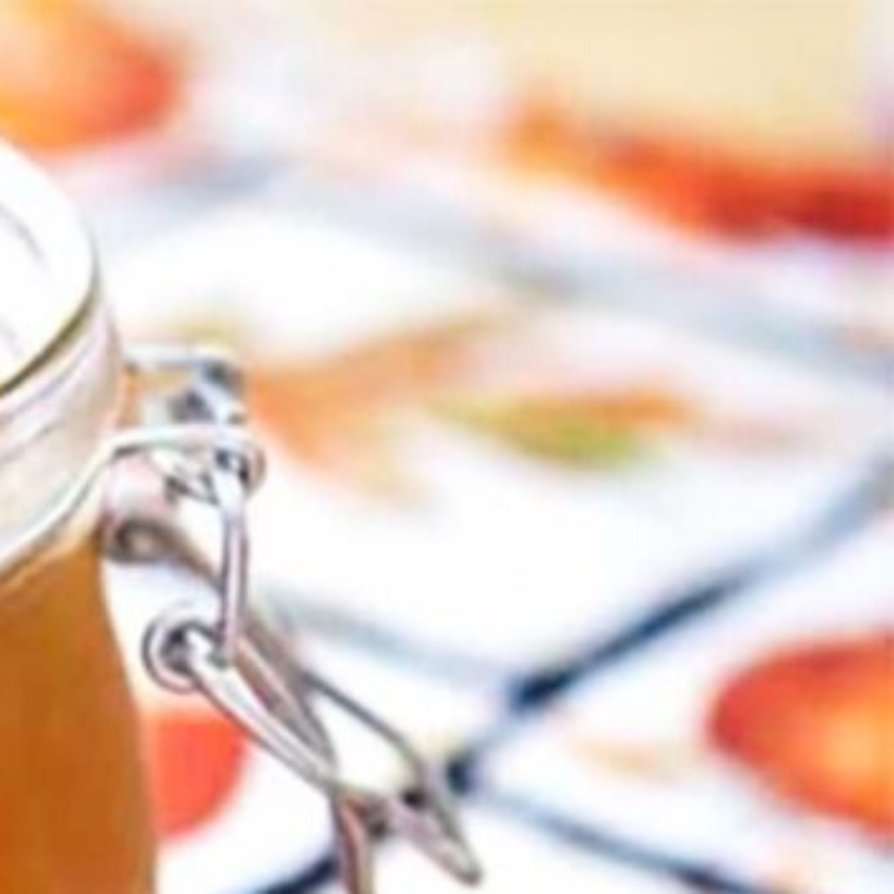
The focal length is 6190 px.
Give me the range from the camera to the metal wire clasp at (243, 632). Tell me briefly.
The metal wire clasp at (243, 632) sits about 19.0 inches away.
